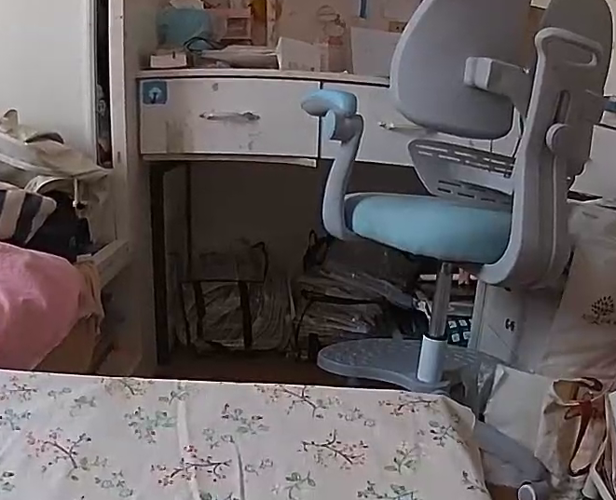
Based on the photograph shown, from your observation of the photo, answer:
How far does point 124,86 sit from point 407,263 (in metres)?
1.015

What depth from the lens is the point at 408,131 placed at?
130.8cm

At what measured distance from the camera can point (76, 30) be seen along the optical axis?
1.202 metres

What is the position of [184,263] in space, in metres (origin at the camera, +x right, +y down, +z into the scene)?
(-0.375, 0.038, 1.731)

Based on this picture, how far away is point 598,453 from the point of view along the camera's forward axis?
94.0 centimetres

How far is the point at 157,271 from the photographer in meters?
1.510

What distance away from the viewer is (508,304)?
1.236m

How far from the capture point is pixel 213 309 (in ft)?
5.213

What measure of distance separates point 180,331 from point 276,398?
113.5 centimetres

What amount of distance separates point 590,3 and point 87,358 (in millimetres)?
1012

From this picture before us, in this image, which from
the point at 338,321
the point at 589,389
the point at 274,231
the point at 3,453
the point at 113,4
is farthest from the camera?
the point at 274,231

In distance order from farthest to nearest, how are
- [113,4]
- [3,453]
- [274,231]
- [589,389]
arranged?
[274,231] → [113,4] → [589,389] → [3,453]

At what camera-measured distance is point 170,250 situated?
5.139 feet

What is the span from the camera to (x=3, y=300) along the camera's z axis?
66.1 cm

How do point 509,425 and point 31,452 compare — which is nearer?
point 31,452

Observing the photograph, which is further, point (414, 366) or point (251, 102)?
point (251, 102)

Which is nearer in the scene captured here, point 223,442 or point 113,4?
point 223,442

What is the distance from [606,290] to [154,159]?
40.14 inches

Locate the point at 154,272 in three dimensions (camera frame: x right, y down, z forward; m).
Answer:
(-0.408, 0.054, 1.503)

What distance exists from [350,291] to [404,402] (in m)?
1.145

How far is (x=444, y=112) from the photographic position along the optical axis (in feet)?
2.714

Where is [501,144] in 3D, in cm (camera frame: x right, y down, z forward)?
(30.8, -17.9, 87.4)

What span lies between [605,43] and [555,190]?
0.903 ft
